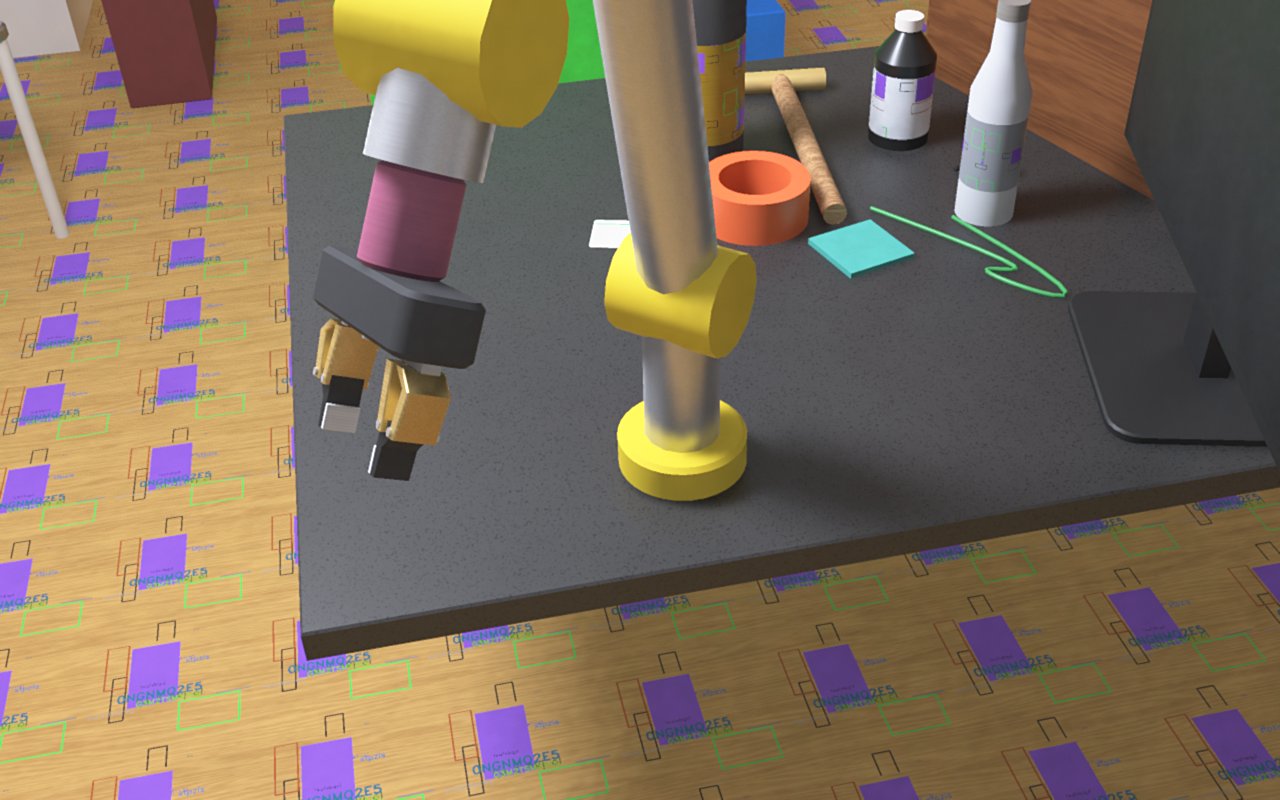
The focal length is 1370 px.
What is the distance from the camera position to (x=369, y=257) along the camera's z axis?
0.689 m

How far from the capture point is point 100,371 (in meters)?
2.498

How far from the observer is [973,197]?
1409mm

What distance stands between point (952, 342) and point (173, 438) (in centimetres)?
153.2

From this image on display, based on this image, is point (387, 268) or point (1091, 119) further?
point (1091, 119)

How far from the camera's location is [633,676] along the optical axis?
1.897m

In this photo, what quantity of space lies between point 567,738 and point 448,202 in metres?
1.253

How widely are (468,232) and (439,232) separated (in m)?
0.758

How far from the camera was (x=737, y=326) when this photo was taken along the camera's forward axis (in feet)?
3.401

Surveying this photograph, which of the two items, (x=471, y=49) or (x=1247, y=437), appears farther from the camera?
(x=1247, y=437)

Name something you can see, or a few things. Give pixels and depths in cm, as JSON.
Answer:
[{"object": "tile", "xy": [861, 248], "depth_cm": 138.2}]

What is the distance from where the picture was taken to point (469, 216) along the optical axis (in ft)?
4.806

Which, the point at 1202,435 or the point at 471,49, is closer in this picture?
the point at 471,49

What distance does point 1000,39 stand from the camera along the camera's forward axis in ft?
4.324

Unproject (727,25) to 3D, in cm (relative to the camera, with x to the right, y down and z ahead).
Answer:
(9.0, -38.6, 141.5)

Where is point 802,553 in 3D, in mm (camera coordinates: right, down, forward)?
(125, 118, 1058)

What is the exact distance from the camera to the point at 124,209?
9.741 feet

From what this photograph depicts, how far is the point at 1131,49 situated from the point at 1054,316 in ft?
1.090
